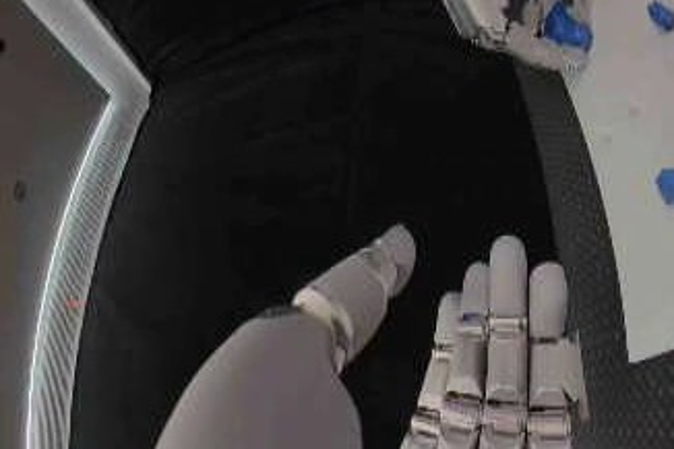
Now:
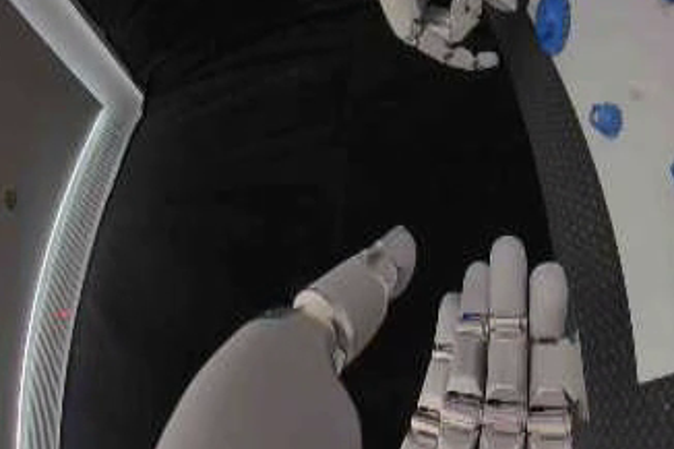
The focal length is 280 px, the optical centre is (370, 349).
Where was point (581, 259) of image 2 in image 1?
[581, 256]
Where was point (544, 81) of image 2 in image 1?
[550, 89]
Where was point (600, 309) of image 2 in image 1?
[597, 301]
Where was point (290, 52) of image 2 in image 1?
[299, 45]
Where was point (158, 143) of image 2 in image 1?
[166, 134]
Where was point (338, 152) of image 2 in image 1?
[347, 145]
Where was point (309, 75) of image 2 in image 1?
[318, 68]
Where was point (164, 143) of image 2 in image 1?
[172, 134]
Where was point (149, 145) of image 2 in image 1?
[157, 136]
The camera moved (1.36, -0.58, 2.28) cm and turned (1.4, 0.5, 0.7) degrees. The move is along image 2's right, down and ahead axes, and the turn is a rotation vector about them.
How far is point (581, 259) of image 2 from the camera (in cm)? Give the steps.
Same point in image 1: (581, 256)
Lens distortion: too large to triangulate
Estimated depth ≈ 21.4 cm
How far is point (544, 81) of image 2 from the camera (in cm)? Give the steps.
Same point in image 1: (550, 89)
Lens distortion: too large to triangulate
Estimated depth ≈ 24.3 cm
